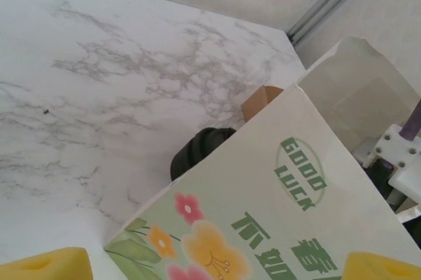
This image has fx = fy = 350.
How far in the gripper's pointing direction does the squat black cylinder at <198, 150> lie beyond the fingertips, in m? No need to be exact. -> Roughly 0.27 metres.
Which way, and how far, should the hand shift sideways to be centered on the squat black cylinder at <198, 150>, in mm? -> Maybe 24 millimetres to the left.
